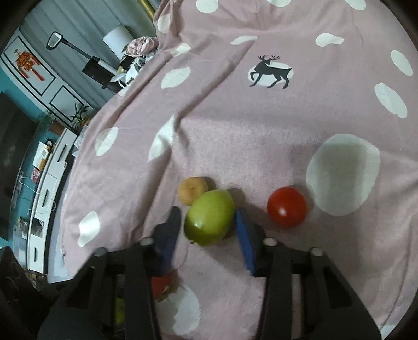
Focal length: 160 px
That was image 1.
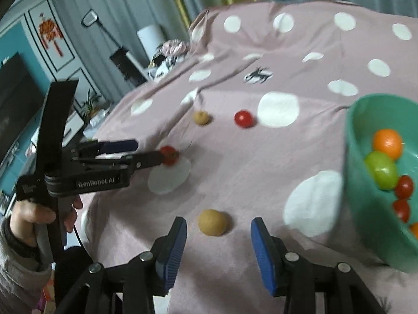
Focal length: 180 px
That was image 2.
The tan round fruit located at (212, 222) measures 29 mm across.
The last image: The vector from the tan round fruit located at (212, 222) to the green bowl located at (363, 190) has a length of 133 mm.
